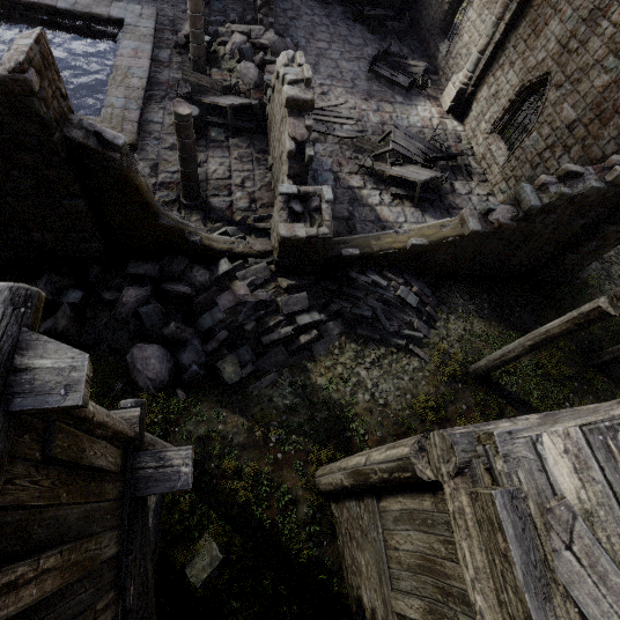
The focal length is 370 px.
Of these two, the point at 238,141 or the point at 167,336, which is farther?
the point at 238,141

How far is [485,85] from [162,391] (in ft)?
59.1

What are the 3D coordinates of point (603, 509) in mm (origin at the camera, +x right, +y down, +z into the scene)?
(2637, 1792, 3313)

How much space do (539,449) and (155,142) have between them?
14.7 m

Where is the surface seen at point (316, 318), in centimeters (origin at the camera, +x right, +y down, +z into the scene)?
(18, 24, 1029)

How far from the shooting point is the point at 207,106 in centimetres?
1488

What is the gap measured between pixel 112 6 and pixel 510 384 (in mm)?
22544

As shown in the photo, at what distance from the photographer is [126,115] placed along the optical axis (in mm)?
13366

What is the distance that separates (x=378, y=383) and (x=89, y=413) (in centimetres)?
817

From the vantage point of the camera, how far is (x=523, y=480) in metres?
3.63

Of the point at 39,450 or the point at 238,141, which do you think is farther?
the point at 238,141

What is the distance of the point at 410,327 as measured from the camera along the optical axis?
1127 centimetres

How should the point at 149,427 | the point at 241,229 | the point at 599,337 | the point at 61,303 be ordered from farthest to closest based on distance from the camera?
the point at 599,337, the point at 241,229, the point at 61,303, the point at 149,427

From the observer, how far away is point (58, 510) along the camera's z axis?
8.26ft

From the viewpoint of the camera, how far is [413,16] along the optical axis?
72.2 feet

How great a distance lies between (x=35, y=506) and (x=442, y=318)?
1148 cm

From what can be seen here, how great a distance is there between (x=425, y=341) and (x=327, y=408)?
3.90 meters

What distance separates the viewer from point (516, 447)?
376cm

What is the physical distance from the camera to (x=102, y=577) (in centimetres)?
325

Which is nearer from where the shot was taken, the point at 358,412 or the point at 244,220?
the point at 358,412

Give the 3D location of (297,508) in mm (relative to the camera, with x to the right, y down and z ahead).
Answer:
(-258, 4325, 8154)

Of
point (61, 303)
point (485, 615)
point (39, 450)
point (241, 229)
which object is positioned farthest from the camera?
point (241, 229)

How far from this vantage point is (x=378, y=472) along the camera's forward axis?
5.31m
